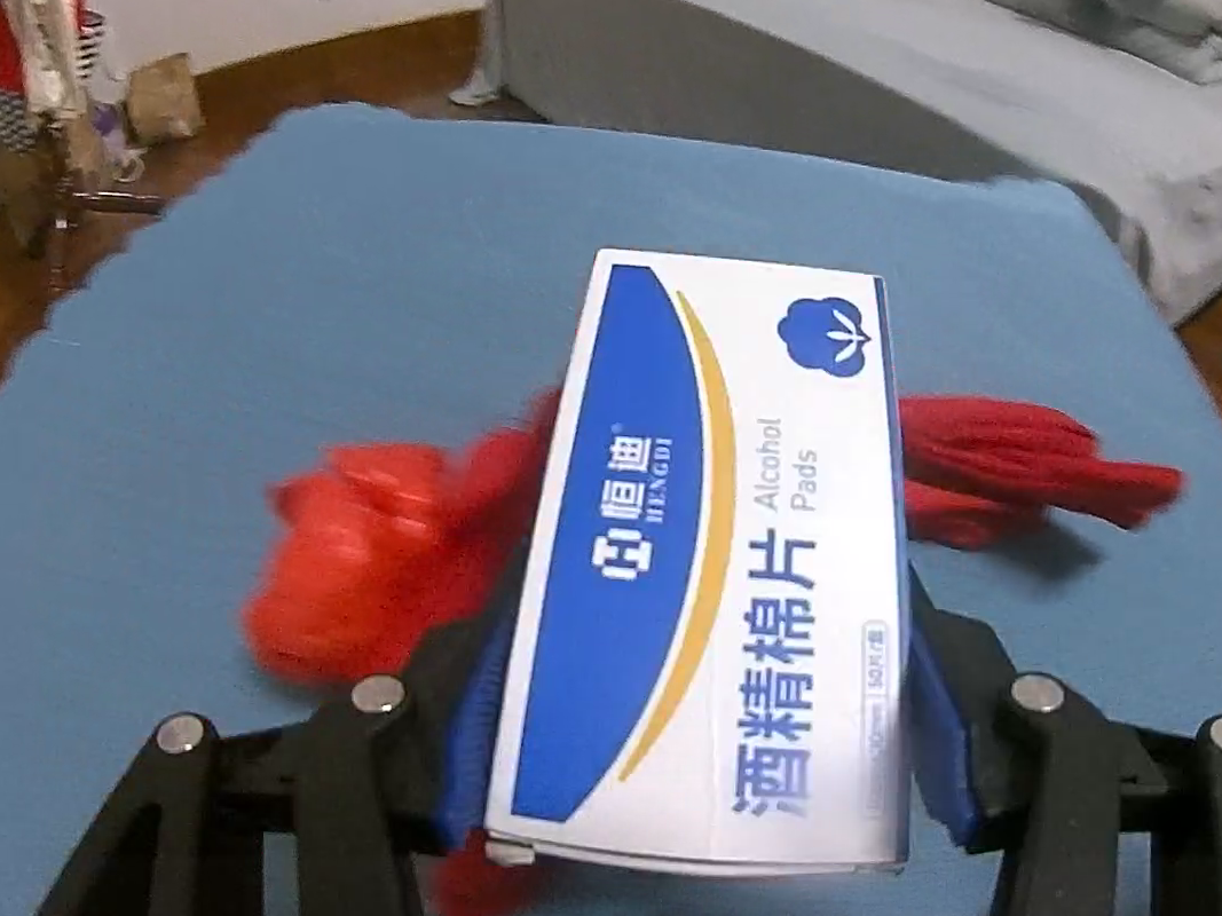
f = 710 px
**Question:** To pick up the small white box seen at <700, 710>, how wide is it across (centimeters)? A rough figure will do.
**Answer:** 5

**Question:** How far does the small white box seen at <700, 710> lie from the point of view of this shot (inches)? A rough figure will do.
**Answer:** 3

